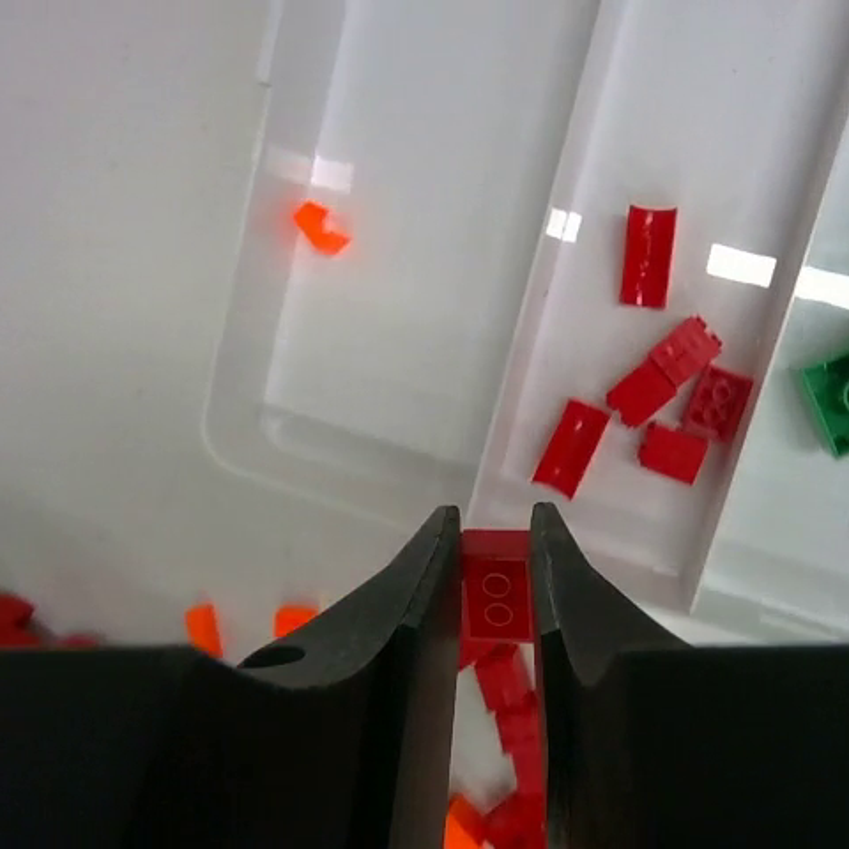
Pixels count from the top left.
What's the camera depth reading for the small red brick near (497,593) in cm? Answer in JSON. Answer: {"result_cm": 14.3}
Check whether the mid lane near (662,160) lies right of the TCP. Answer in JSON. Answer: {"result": true}
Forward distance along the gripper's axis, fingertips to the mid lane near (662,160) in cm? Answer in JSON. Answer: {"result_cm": 14.7}
